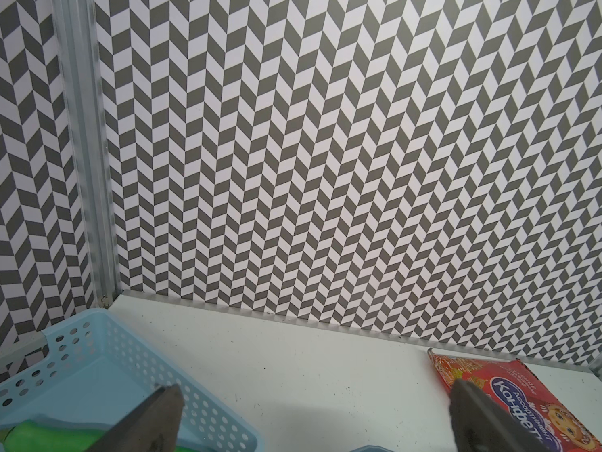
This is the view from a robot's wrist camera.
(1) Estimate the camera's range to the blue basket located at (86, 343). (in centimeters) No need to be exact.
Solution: 37 centimeters
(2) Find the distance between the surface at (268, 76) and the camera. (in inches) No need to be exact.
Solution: 15 inches
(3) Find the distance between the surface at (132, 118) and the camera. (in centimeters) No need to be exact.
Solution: 41 centimeters
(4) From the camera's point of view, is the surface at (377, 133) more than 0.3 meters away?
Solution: yes
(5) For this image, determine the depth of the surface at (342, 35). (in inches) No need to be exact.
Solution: 15 inches
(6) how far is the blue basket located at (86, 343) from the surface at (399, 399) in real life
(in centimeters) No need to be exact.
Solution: 51 centimeters
